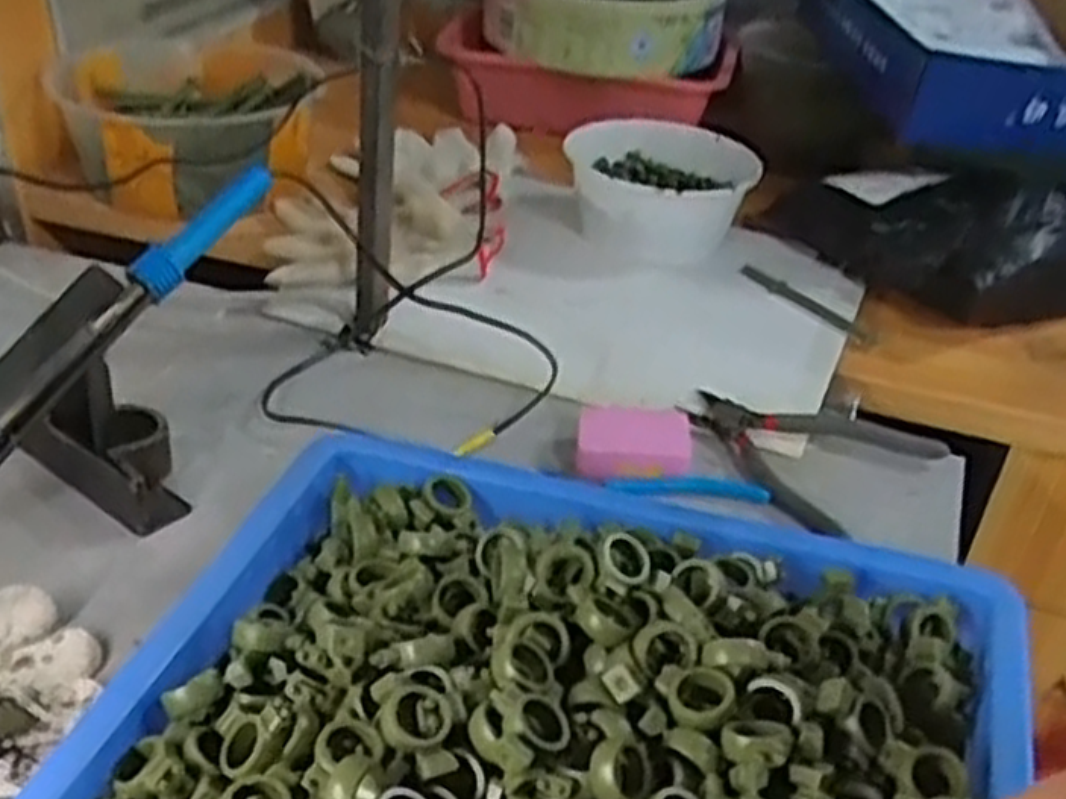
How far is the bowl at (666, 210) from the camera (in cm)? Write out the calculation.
Endpoints: (572, 178), (761, 178)
Real span ≈ 17.3 cm
Apparent span = 761 - 572 = 189 px
Focal length ≈ 1120 px
Distance = focal length × real span / apparent span = 1120 × 17.3 / 189 = 102.5 cm
